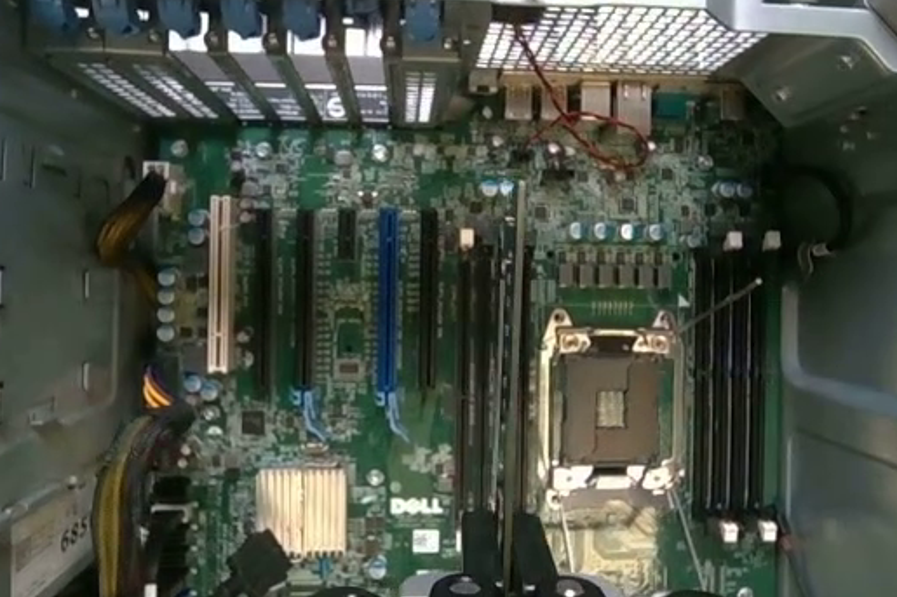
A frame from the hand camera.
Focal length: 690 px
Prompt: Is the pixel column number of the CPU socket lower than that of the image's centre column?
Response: No

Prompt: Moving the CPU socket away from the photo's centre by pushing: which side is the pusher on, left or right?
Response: Left

